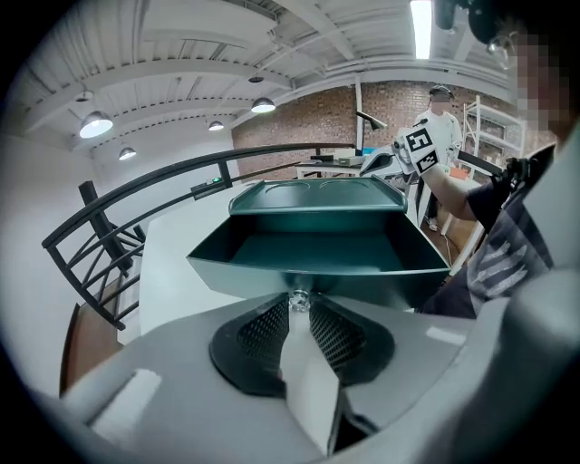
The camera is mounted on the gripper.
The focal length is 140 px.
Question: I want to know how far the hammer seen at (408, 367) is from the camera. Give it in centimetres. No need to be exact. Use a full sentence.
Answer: I can't spot any hammer.

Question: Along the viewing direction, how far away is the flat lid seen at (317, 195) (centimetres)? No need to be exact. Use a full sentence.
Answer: From the look of it, the flat lid seen at (317, 195) is 19 cm from the camera.

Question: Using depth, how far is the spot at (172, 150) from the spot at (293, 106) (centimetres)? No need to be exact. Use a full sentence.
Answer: Taking depth into account, the spot at (172, 150) and the spot at (293, 106) are 345 cm apart.

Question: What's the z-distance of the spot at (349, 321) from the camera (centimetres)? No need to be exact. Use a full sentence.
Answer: The range from the camera to the spot at (349, 321) is 6 cm.

